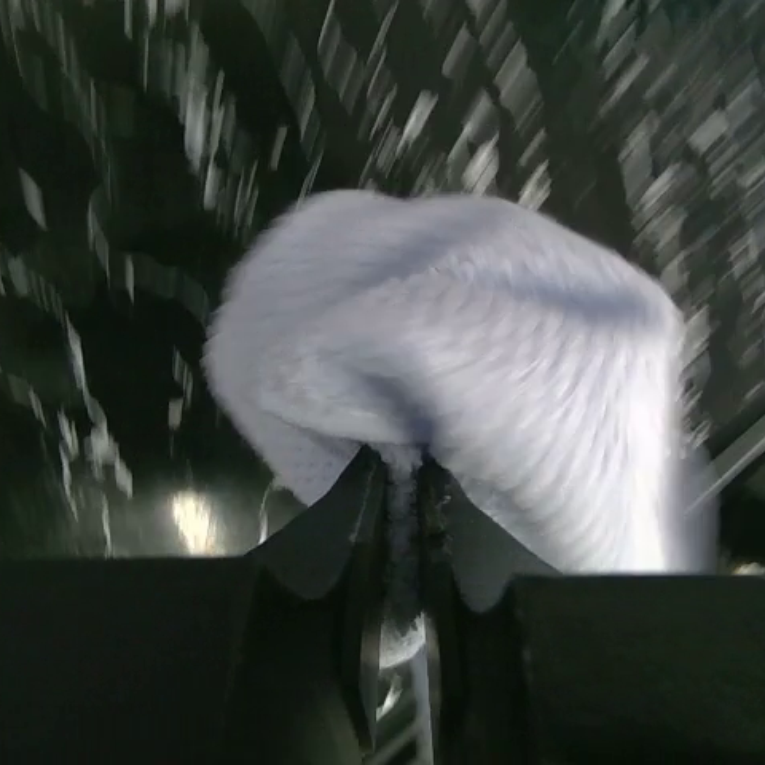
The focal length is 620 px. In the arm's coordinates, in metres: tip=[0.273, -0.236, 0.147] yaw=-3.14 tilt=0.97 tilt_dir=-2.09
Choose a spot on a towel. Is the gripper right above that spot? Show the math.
Towel: at (461, 330)
Where the gripper would land: (210, 412)
Gap right in the picture ≈ 0.004 m
Gap up in the picture ≈ 0.033 m
Picture right, in the arm's axes = (cos(yaw), sin(yaw)) = (cos(-3.14), sin(-3.14)) = (-1.000, -0.002)
Picture up, in the arm's axes = (-sin(yaw), cos(yaw)) = (0.002, -1.000)
Move = gap right × picture right + gap up × picture up = 0.004 × (-1.000, -0.002) + 0.033 × (0.002, -1.000) = (-0.004, -0.033) m
Target = tip + move = (0.273, -0.236) + (-0.004, -0.033) = (0.269, -0.269) m
Length of the move = √((-0.004)² + (-0.033)²) = 0.033 m
Lined up (within 0.02 m)? 0.033 ≥ 0.02, so no
